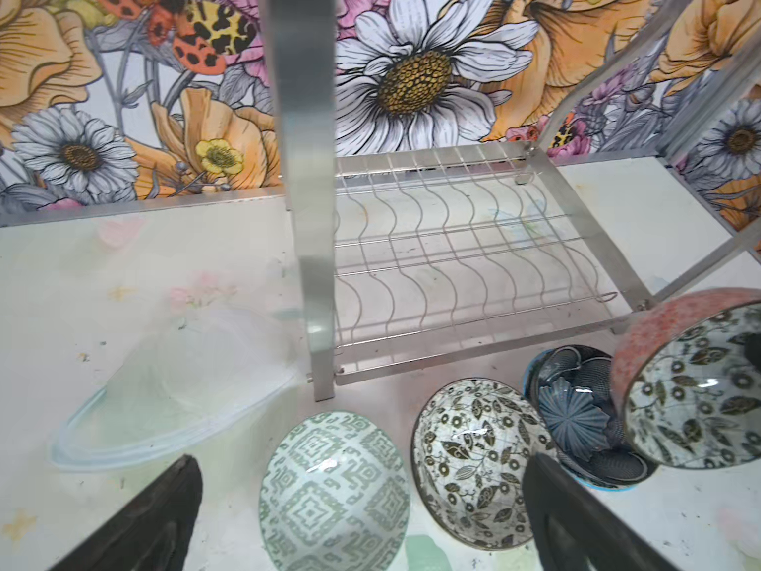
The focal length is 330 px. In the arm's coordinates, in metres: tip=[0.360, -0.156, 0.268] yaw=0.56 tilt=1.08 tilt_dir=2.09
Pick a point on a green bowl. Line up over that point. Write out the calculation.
Green bowl: at (333, 500)
Where the gripper would land: (341, 520)
Offset right in the picture ≈ -0.007 m
Offset up in the picture ≈ 0.015 m
Picture right, in the arm's axes = (cos(yaw), sin(yaw)) = (cos(0.56), sin(0.56)) = (0.847, 0.531)
Picture up, in the arm's axes = (-sin(yaw), cos(yaw)) = (-0.531, 0.847)
Move = offset right · picture right + offset up · picture up = -0.007 · (0.847, 0.531) + 0.015 · (-0.531, 0.847) = (-0.014, 0.009) m
Target = tip + move = (0.360, -0.156) + (-0.014, 0.009) = (0.346, -0.147) m
Distance to move = √((-0.014)² + 0.009²) = 0.017 m
Already lined up (within 0.02 m)? 0.017 < 0.02, so yes
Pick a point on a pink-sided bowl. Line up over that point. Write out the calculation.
Pink-sided bowl: at (714, 381)
Where the gripper would land: (341, 520)
Offset right in the picture ≈ 0.243 m
Offset up in the picture ≈ 0.065 m
Picture right, in the arm's axes = (cos(yaw), sin(yaw)) = (cos(0.56), sin(0.56)) = (0.847, 0.531)
Picture up, in the arm's axes = (-sin(yaw), cos(yaw)) = (-0.531, 0.847)
Move = offset right · picture right + offset up · picture up = 0.243 · (0.847, 0.531) + 0.065 · (-0.531, 0.847) = (0.171, 0.184) m
Target = tip + move = (0.360, -0.156) + (0.171, 0.184) = (0.531, 0.028) m
Distance to move = √(0.171² + 0.184²) = 0.251 m
Already lined up (within 0.02 m)? 0.251 ≥ 0.02, so no
